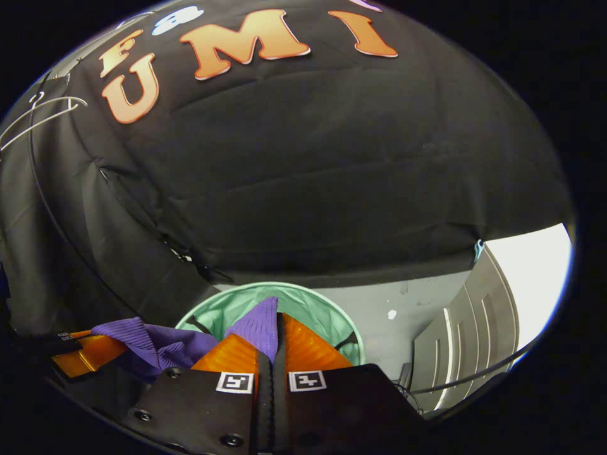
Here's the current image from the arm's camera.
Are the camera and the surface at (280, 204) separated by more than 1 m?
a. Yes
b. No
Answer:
b
